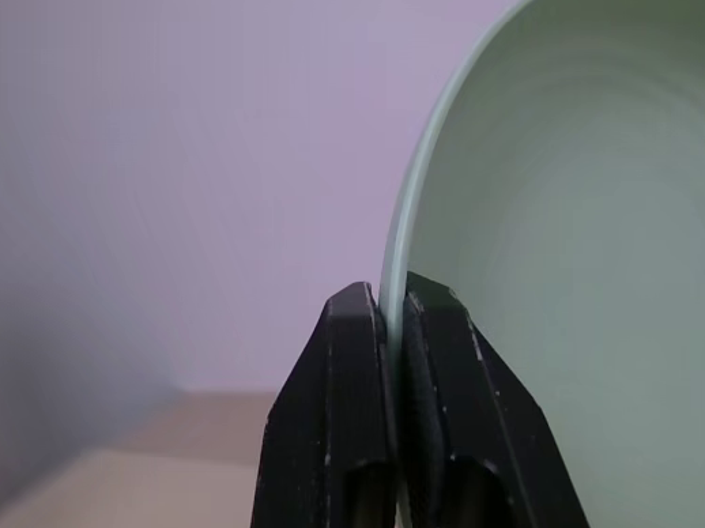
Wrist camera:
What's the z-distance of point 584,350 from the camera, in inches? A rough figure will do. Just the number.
5
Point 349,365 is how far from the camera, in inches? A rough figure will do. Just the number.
3
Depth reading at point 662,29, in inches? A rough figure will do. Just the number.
6
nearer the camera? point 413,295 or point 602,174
point 413,295
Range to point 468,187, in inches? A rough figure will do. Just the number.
5
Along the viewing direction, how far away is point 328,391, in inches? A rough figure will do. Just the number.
3
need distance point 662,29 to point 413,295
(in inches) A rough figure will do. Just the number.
5
